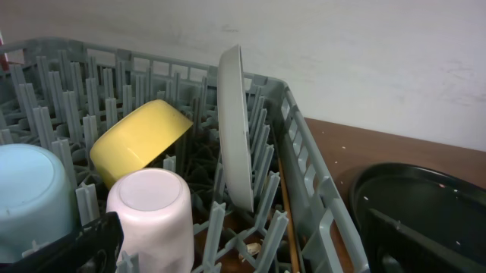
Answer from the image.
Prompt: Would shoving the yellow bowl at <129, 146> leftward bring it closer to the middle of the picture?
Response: no

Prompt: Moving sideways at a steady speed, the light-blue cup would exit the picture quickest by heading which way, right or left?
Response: left

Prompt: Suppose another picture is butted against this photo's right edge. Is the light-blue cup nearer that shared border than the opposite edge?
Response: no

